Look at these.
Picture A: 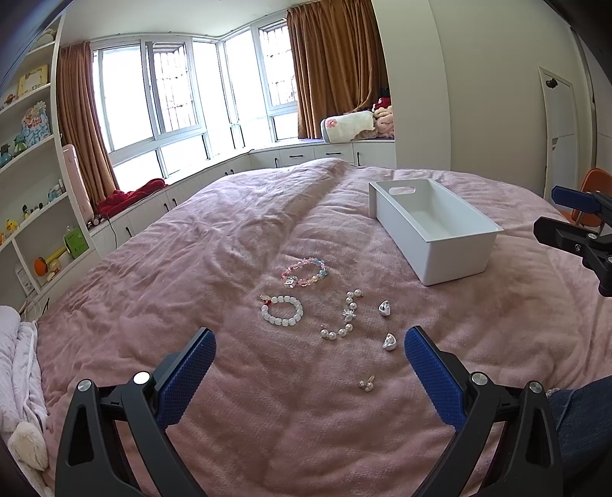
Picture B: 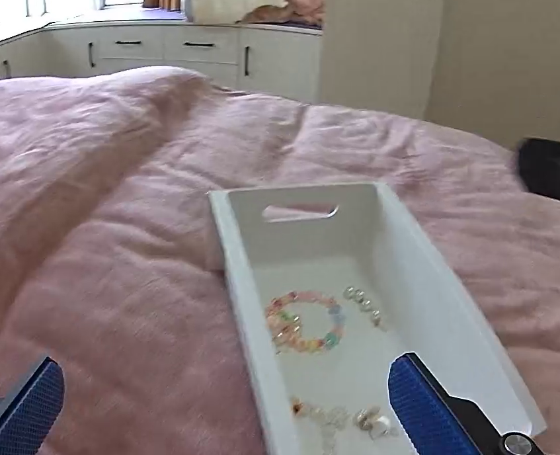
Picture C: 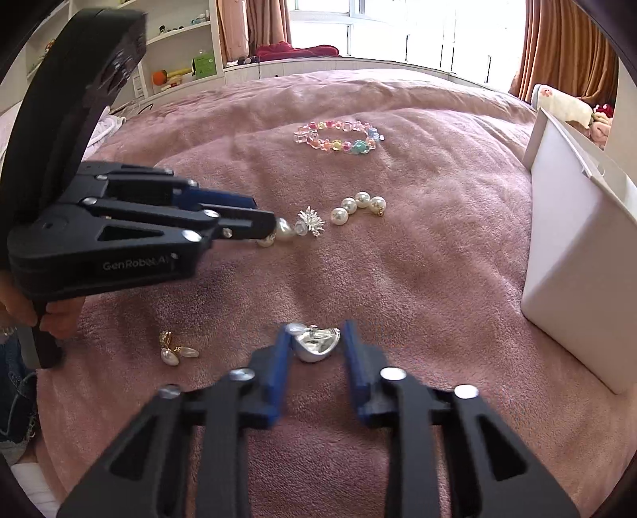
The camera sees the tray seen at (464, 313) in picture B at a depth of 29.0 cm.
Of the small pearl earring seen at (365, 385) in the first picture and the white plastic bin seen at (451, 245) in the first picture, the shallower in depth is the small pearl earring.
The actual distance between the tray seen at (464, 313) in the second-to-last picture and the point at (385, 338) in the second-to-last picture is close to 11.3 cm.
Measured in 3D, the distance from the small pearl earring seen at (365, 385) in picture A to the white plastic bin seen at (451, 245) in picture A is 25.0 cm.
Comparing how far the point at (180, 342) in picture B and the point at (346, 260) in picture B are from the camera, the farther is the point at (346, 260) in picture B.
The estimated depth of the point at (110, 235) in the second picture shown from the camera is 41.9 cm.
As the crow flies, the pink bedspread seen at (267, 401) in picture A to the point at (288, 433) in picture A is 4.8 cm.
